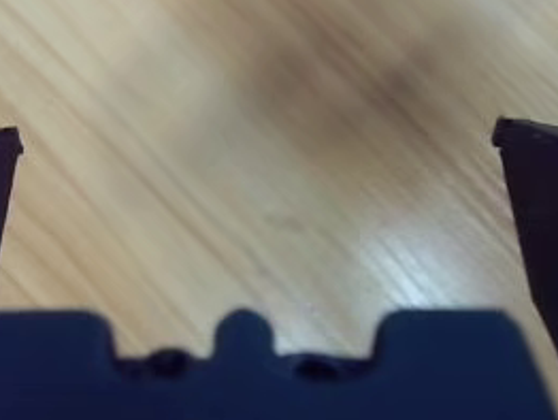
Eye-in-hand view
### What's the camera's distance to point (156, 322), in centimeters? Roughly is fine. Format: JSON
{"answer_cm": 24}

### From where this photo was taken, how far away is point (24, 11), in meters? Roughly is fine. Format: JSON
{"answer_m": 0.23}

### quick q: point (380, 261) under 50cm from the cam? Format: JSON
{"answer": true}

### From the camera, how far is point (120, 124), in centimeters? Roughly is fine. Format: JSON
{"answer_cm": 23}

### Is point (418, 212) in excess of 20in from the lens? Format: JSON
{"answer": false}

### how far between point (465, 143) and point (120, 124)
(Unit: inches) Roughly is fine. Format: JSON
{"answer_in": 5}

